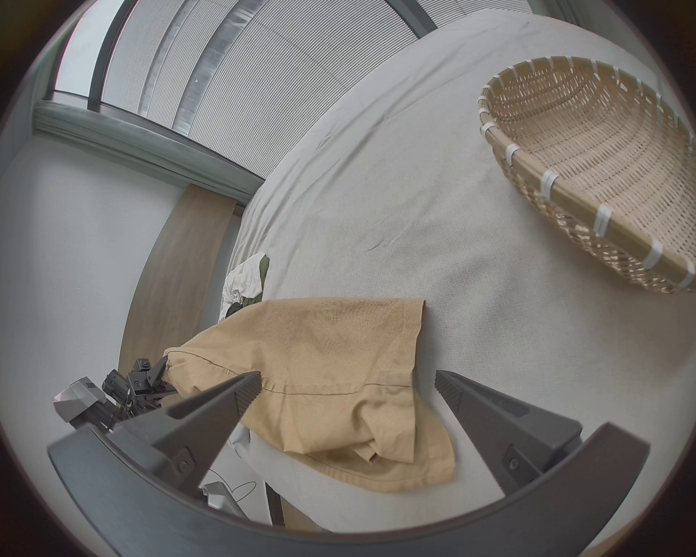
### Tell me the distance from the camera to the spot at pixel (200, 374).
0.188 meters

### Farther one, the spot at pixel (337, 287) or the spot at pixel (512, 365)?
the spot at pixel (337, 287)

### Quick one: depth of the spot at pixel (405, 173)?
0.255 meters

